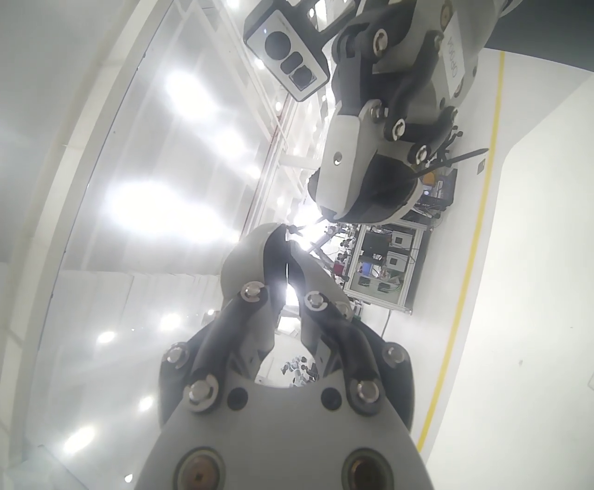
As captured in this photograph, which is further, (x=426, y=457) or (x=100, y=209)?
(x=100, y=209)

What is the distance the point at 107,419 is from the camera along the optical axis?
380.0 cm

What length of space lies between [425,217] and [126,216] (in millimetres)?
4439

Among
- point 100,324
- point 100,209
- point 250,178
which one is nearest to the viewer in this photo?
point 100,209

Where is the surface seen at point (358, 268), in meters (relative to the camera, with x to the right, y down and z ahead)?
(1.020, 0.343, 3.240)

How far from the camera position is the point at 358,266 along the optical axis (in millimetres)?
3242

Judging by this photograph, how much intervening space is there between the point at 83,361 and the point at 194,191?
3.39m

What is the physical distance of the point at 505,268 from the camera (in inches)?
17.02

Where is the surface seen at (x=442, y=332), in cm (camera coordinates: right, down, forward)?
(140.8, 80.0, 196.5)

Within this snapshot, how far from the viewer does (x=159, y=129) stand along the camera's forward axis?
343.2cm

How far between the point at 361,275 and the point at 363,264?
0.17 metres

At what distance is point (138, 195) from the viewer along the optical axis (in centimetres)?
343.2

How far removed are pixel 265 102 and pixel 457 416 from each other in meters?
6.83

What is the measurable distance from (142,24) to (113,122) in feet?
4.38

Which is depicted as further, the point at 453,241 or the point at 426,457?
the point at 453,241

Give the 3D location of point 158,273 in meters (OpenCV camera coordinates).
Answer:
(-2.535, 0.557, 4.256)

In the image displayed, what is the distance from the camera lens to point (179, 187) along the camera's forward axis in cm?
413.0

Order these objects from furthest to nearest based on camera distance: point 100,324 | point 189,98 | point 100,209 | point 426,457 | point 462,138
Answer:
point 189,98 > point 100,324 > point 100,209 > point 462,138 > point 426,457

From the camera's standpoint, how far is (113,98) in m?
2.59

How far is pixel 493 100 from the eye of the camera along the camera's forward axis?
6.535 ft

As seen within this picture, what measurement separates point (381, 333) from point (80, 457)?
577.4cm

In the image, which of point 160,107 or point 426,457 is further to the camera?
point 160,107

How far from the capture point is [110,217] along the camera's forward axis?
123.39 inches
